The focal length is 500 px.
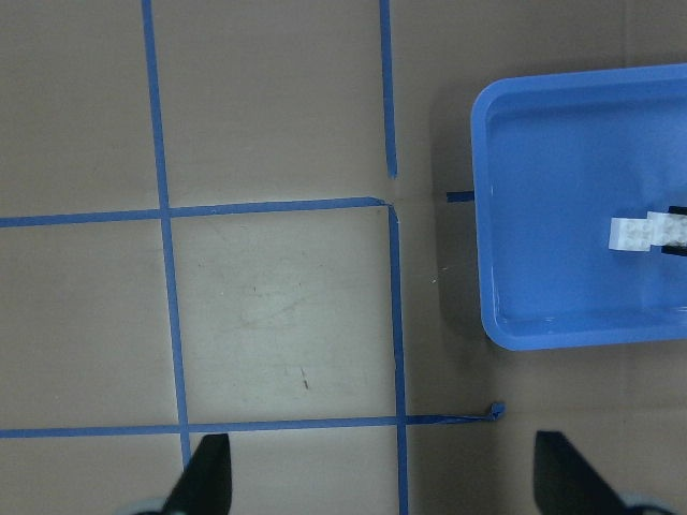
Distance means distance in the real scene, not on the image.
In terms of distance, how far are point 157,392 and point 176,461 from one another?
0.271 feet

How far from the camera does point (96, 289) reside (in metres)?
0.54

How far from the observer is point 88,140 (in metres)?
0.52

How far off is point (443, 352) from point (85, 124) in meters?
0.45

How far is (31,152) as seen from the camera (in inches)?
20.57

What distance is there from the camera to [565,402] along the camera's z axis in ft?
1.76

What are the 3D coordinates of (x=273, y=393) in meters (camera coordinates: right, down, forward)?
(-0.080, 0.146, 0.544)

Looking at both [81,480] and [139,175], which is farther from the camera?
[81,480]

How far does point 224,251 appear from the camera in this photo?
52.9 cm

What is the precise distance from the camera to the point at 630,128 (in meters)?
0.50

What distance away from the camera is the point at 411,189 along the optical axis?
0.52 metres

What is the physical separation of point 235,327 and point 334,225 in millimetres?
154

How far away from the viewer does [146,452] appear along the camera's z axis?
0.56m

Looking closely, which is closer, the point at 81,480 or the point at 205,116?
the point at 205,116

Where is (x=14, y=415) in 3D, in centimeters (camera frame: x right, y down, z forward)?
(-37.1, 17.5, 55.5)

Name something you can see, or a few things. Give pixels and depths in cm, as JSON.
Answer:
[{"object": "white blocks", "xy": [645, 232], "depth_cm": 49.5}, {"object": "blue tray", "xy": [559, 215], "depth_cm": 51.5}]

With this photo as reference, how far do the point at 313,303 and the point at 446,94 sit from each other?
0.26m
